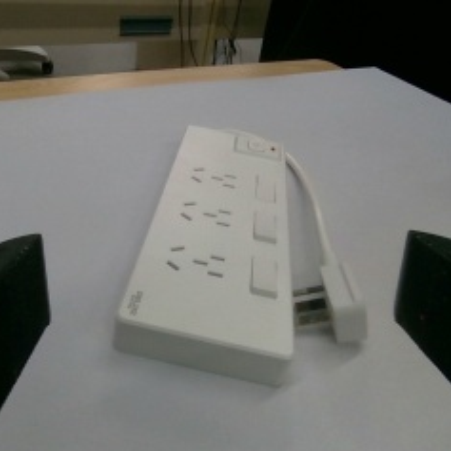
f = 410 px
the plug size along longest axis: 4.1 centimetres
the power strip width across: 8.4 centimetres
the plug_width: 1.7 centimetres
